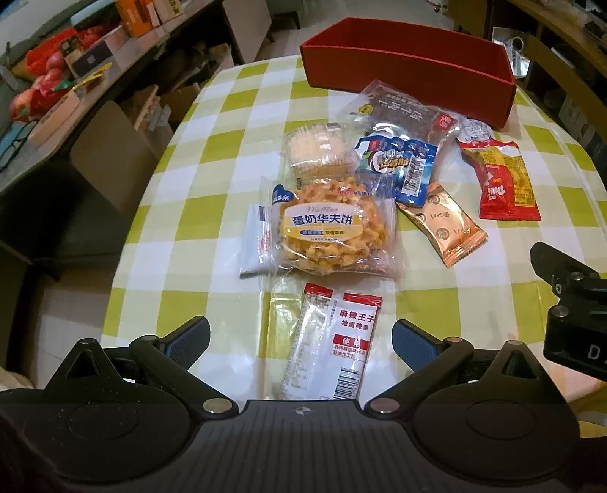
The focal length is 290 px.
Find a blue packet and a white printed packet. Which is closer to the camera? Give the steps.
Blue packet: at (409, 160), depth ≈ 24.6 cm
White printed packet: at (334, 331), depth ≈ 21.3 cm
Compare the depths: 21.3 < 24.6
Closer: white printed packet
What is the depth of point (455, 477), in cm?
3.4
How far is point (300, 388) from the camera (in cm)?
19.9
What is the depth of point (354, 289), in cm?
23.0
